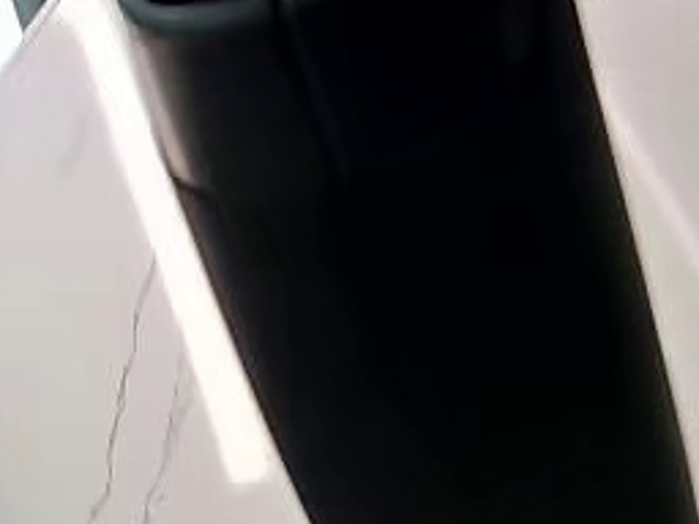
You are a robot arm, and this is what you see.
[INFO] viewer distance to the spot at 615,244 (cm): 5.3
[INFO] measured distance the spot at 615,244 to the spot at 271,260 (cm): 2.2
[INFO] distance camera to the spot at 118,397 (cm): 66.0
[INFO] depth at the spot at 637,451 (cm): 5.5
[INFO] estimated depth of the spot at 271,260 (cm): 5.2
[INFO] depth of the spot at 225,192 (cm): 5.2
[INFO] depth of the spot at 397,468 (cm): 5.6
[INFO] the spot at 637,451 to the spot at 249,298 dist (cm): 2.7
